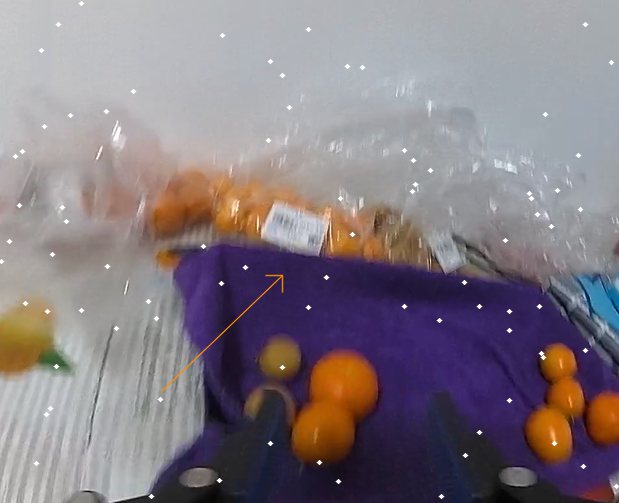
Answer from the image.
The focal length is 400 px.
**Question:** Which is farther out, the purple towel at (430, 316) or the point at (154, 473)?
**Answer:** purple towel at (430, 316)

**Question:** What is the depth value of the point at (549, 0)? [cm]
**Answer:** 37.9

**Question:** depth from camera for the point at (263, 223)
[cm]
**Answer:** 37.4

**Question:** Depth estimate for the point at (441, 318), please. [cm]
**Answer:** 33.2

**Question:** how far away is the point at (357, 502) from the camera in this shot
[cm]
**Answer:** 14.3

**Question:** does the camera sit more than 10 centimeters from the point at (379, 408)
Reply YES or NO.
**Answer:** YES

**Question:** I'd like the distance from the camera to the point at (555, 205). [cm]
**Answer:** 49.8

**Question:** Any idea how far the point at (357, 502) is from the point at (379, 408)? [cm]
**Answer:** 9.2

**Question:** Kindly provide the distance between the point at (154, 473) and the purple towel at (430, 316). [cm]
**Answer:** 25.4

